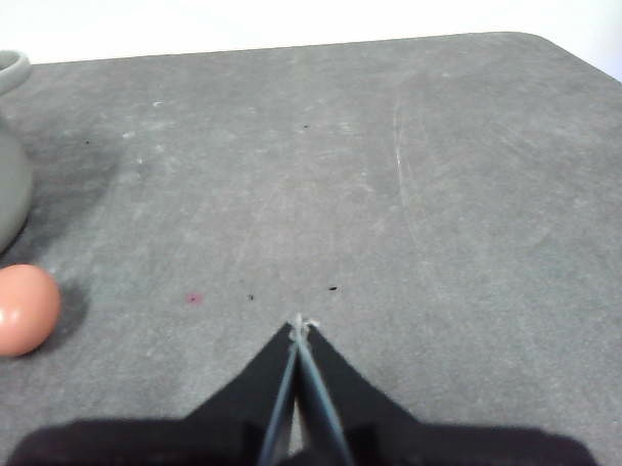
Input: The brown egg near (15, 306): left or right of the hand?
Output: Left
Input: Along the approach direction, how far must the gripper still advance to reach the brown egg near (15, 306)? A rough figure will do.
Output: Around 10 cm
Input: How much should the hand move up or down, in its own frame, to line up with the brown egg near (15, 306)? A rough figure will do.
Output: 5 cm down
